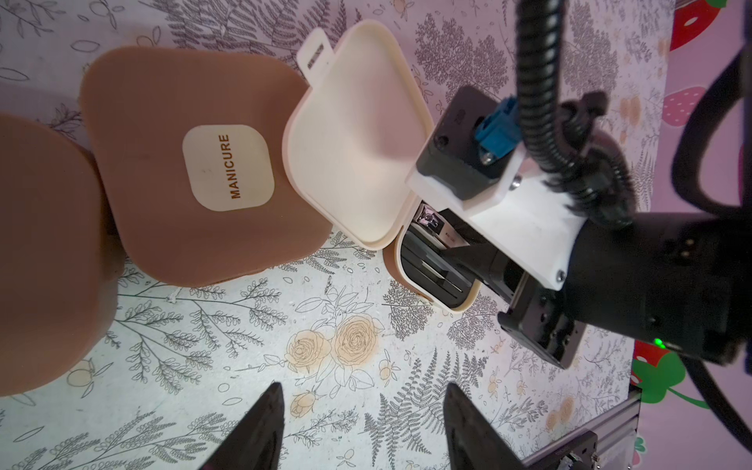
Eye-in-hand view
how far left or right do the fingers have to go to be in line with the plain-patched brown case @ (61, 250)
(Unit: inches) left by 4.9 inches
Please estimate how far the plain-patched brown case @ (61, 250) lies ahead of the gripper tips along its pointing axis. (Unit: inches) 1.3 inches
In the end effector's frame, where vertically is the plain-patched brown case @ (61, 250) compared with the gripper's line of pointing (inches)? up by 1.5 inches
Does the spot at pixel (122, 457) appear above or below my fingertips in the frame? below
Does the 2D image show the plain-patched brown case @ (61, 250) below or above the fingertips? above
